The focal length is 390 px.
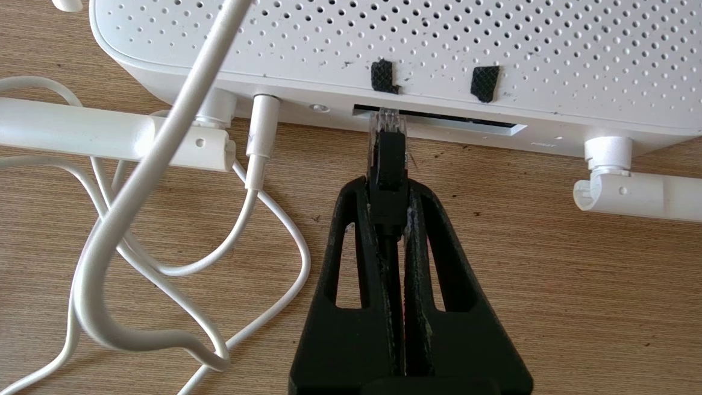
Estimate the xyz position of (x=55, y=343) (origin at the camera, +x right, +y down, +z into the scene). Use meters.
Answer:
(-0.121, 0.060, 0.157)

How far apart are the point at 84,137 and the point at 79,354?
8.9 centimetres

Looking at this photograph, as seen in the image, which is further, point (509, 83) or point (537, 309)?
point (537, 309)

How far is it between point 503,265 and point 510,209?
0.025 m

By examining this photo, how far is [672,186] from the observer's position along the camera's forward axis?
0.468 feet

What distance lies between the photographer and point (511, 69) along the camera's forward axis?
0.134m

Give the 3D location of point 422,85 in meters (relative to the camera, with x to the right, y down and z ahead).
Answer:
(0.024, -0.038, 0.133)

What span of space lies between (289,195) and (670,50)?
0.152m

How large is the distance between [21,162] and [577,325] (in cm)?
23.4

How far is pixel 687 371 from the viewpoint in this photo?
6.42 inches

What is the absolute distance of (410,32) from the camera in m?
0.134

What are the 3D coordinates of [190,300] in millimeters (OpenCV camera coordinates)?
(-61, 39, 148)

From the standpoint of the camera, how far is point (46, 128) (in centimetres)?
13.8

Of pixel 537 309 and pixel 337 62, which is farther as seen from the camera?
pixel 537 309

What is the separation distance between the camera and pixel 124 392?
156 millimetres

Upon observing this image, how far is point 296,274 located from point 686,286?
0.562 feet

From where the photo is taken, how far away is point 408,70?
5.24 inches

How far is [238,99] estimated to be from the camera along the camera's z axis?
0.488 feet

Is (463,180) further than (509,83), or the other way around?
(463,180)

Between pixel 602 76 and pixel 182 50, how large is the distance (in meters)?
0.144

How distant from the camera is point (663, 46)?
137 mm
